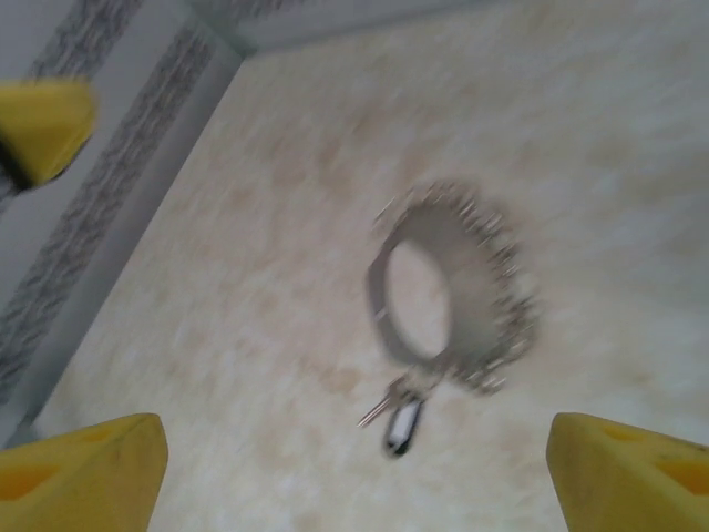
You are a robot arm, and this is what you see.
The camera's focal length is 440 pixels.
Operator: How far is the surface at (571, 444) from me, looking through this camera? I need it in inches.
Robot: Looks like 3.3 inches.
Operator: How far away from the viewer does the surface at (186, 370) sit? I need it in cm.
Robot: I'd estimate 50.8 centimetres.
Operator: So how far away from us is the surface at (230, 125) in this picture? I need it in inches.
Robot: It's about 28.2 inches away.
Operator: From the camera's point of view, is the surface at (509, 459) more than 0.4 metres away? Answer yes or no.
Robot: No.
